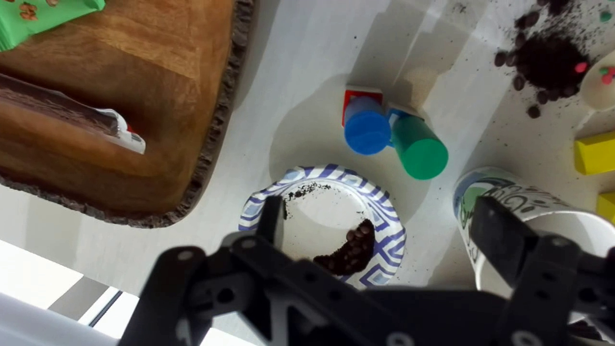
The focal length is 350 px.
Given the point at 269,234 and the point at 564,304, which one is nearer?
the point at 564,304

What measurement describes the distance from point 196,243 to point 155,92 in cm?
16.3

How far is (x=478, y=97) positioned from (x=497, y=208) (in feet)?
0.60

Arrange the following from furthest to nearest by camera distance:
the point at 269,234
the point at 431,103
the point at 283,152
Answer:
1. the point at 283,152
2. the point at 431,103
3. the point at 269,234

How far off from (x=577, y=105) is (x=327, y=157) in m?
0.21

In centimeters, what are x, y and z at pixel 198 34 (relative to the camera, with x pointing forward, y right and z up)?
(28.0, -8.9, 11.1)

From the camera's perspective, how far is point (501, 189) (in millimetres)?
256

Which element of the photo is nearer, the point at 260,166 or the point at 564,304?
the point at 564,304

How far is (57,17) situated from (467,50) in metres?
0.32

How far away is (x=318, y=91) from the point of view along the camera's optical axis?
304 mm

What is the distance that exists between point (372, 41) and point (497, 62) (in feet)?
0.33

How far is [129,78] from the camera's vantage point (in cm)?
29.7

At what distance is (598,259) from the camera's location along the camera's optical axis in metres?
0.12

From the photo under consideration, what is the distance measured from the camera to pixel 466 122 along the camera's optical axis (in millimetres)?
302

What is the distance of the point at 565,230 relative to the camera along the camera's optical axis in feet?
0.80

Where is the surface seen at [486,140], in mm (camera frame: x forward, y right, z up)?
(306, 153, 29)

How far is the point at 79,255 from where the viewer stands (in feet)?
1.29

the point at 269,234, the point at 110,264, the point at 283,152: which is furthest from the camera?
the point at 110,264

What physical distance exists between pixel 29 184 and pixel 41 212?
0.323ft

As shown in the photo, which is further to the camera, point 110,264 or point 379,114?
point 110,264

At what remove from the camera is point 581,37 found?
0.886ft

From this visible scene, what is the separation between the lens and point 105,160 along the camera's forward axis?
31.8 centimetres

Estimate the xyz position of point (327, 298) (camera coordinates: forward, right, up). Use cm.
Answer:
(8.5, 0.4, -3.0)
